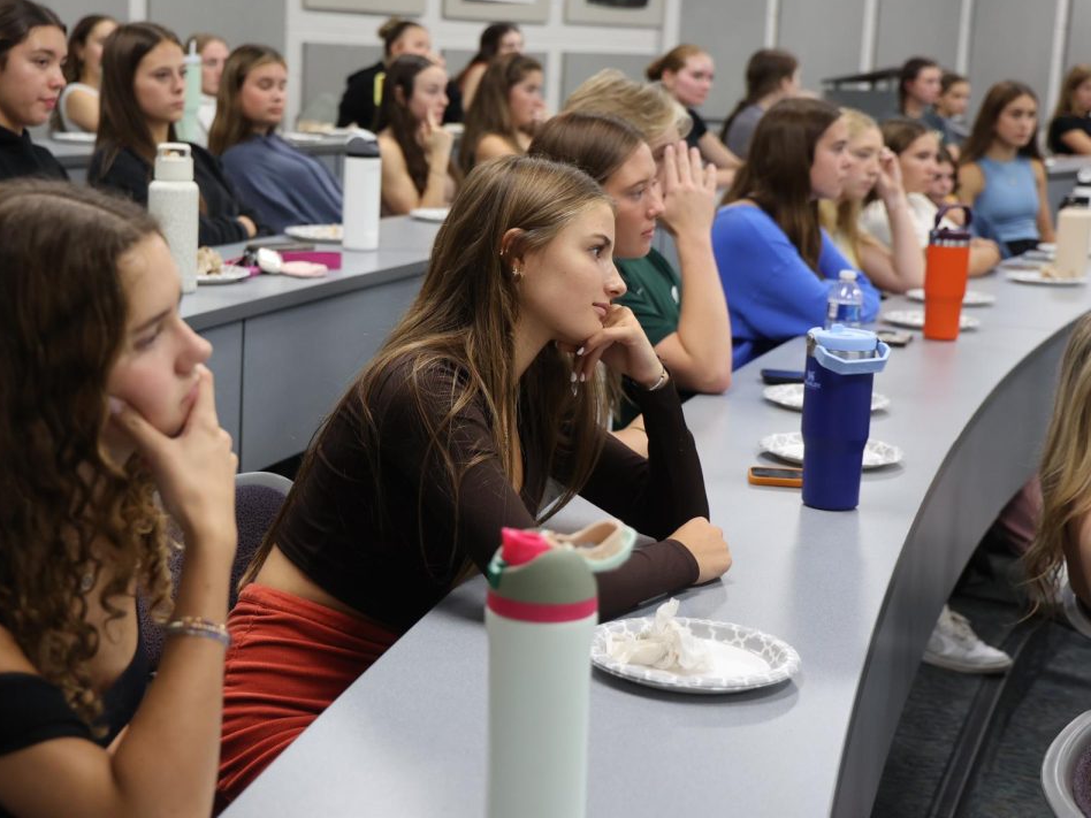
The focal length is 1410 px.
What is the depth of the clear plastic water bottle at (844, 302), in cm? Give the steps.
Edge pixels: (847, 269), (843, 326)
Physical size ≈ 10.9 cm
Apparent size = √((847 - 843)² + (326 - 269)²) = 57 px
Depth = focal length · physical size / apparent size = 1410 · 10.9 / 57 = 269.6 cm
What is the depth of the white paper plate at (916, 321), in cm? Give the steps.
Edge pixels: (880, 317), (979, 322)
Physical size ≈ 21.6 cm
Apparent size = √((979 - 880)² + (322 - 317)²) = 99 px
Depth = focal length · physical size / apparent size = 1410 · 21.6 / 99 = 307.6 cm
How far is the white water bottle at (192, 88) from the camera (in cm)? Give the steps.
Edge pixels: (193, 40), (200, 145)
Physical size ≈ 33.6 cm
Apparent size = √((200 - 193)² + (145 - 40)²) = 105 px
Depth = focal length · physical size / apparent size = 1410 · 33.6 / 105 = 451.2 cm
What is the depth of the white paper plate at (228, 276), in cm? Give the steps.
Edge pixels: (197, 276), (252, 273)
Physical size ≈ 11.4 cm
Apparent size = √((252 - 197)² + (276 - 273)²) = 55 px
Depth = focal length · physical size / apparent size = 1410 · 11.4 / 55 = 292.3 cm
